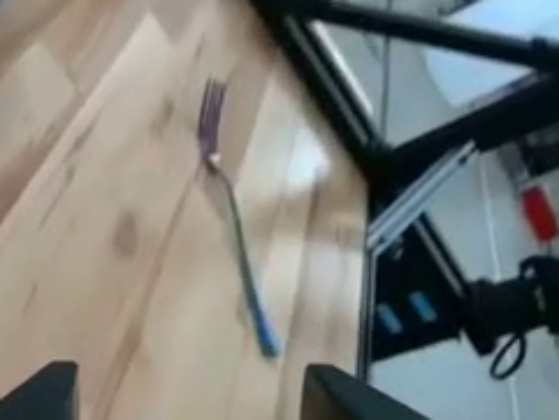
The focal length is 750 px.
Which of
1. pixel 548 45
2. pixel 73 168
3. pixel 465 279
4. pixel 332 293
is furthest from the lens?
pixel 465 279

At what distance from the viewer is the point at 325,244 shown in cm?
67.0

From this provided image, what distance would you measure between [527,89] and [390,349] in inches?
13.71

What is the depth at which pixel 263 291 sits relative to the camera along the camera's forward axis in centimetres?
53.2

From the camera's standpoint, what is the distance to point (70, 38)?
442 millimetres

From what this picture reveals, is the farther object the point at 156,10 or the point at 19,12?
the point at 156,10

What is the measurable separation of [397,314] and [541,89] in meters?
0.303

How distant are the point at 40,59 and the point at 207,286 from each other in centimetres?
16.9

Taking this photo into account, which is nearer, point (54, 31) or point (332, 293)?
point (54, 31)

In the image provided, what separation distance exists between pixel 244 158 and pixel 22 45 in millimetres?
231

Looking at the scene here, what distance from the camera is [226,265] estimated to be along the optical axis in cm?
49.9

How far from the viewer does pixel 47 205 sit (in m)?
0.363

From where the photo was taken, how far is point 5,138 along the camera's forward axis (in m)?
0.355

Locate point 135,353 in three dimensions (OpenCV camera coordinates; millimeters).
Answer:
(-74, 74, 378)

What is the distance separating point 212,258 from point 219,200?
0.057m

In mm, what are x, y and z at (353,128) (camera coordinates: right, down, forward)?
(73, -84, 832)

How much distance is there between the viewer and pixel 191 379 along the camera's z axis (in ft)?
1.349

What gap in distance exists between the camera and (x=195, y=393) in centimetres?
41.1

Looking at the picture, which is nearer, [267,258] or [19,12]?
[19,12]

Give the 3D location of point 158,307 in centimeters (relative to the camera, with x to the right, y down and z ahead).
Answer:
(-6.7, 5.4, 41.1)

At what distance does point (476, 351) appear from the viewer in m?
0.975

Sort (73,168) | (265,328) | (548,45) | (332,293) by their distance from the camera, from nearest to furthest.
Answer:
(73,168)
(265,328)
(332,293)
(548,45)

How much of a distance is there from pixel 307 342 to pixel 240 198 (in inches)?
4.58
